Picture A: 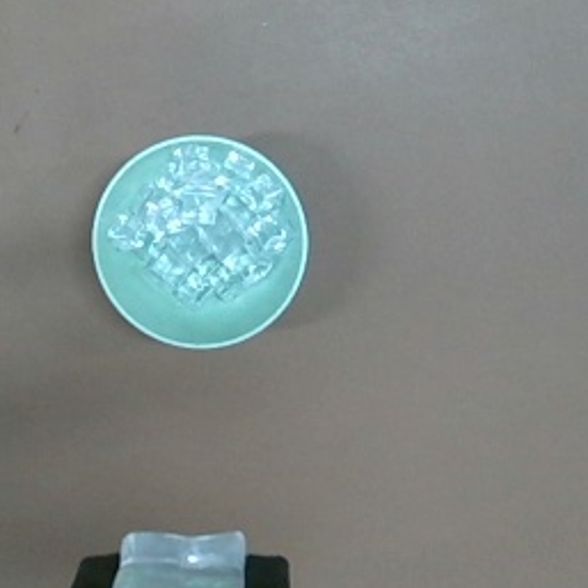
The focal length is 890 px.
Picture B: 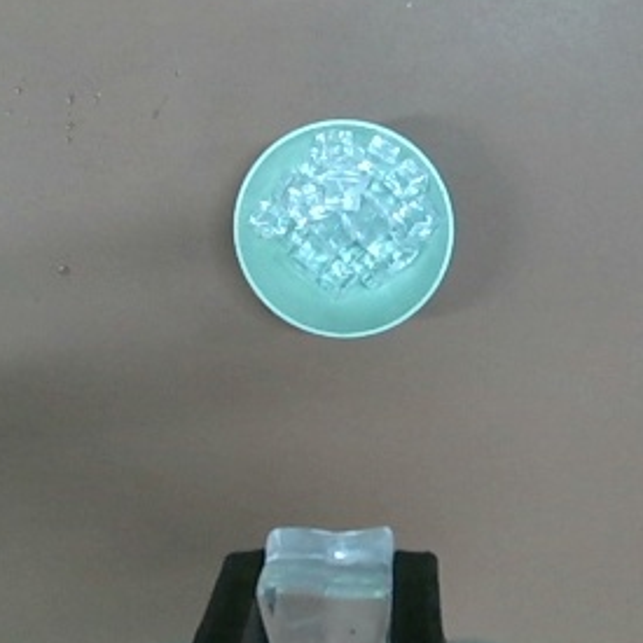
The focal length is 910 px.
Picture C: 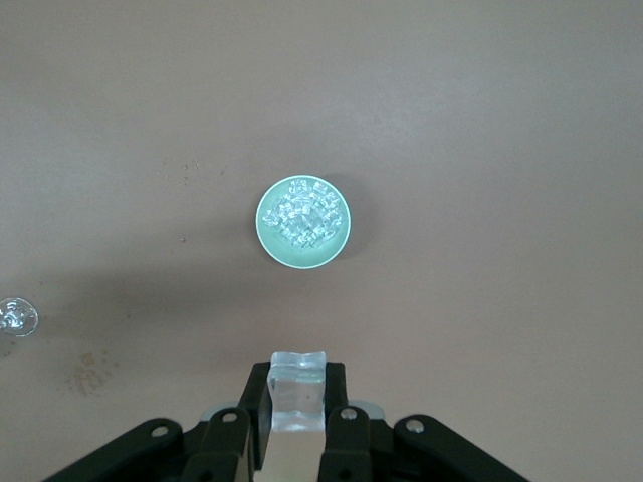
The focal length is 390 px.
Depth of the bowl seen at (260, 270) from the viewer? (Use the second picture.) The range from the camera to the bowl seen at (260, 270) is 56.7 centimeters.
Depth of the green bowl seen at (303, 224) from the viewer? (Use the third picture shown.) Relative to the camera, the green bowl seen at (303, 224) sits at a depth of 57.4 centimeters.
